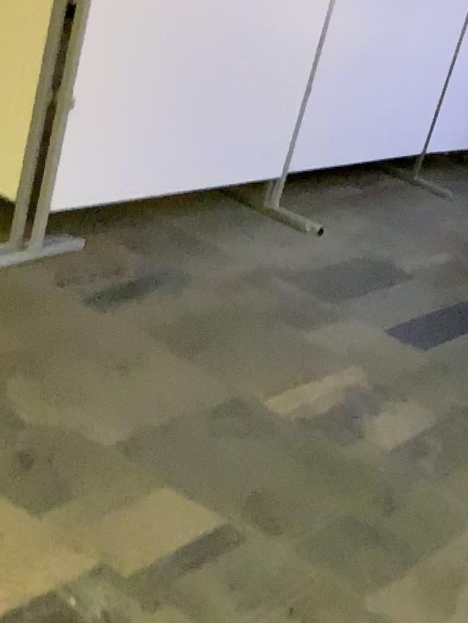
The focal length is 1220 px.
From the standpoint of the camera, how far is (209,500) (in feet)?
8.13

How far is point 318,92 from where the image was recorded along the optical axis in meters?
4.38

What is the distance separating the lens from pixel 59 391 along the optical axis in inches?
108

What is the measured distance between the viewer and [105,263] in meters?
3.51

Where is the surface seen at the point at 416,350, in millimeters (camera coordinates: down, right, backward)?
(114, 531, -3529)

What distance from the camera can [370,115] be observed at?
4.78 m

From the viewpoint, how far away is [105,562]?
218 cm

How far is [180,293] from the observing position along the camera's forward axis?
346cm

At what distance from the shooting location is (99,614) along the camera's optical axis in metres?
2.04

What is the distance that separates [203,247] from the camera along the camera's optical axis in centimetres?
386
